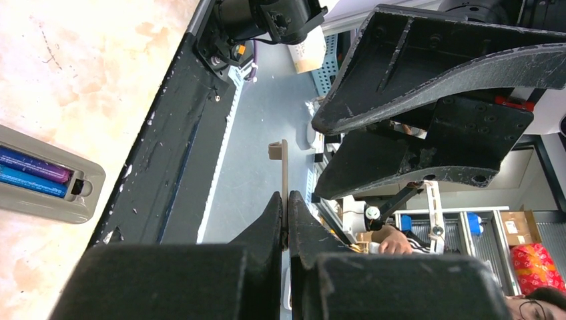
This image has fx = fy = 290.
Before grasping the blue battery near column 17, row 178, does the gripper need to go left? Yes or no?
yes
How far ahead of your fingertips is the blue battery near column 17, row 178, counting only the way the gripper faces? In centimetres, please.
2.5
